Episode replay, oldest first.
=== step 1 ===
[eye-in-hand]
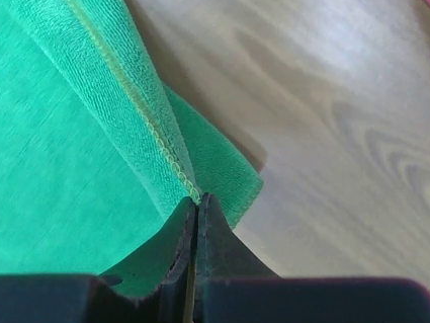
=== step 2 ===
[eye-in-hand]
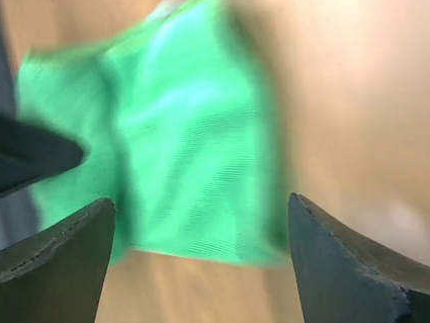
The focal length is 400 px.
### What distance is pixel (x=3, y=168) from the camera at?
9.3 inches

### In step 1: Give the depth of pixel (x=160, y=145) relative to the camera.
7.4 inches

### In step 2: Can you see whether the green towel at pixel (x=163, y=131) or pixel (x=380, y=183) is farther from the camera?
The green towel at pixel (x=163, y=131)

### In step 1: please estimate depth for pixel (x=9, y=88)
8.1 inches

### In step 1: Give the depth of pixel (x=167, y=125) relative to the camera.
7.4 inches

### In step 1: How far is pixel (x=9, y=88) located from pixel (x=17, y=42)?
1.0 inches

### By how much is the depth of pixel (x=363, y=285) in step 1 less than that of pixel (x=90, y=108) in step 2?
9.0 inches

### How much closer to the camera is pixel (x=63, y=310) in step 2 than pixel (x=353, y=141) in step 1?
3.9 inches

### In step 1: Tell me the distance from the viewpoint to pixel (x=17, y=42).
7.8 inches

